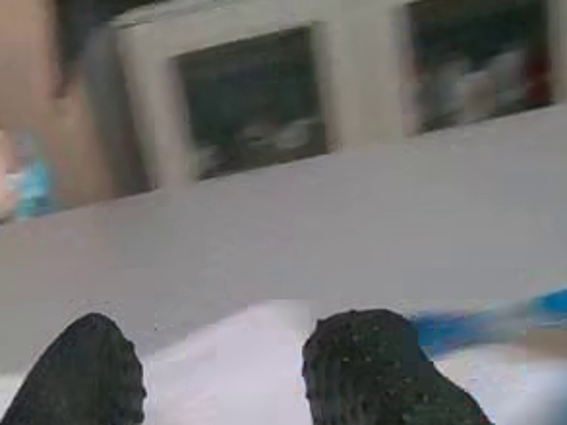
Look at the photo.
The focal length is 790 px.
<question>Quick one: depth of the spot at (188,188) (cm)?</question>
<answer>73.6 cm</answer>
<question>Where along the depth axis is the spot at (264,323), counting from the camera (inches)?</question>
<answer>12.7 in</answer>
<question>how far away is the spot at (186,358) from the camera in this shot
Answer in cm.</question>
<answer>30.8 cm</answer>
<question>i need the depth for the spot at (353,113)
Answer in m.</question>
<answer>1.201 m</answer>
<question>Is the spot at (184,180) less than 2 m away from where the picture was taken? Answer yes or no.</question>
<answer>Yes</answer>
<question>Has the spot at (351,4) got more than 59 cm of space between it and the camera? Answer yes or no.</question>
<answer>Yes</answer>
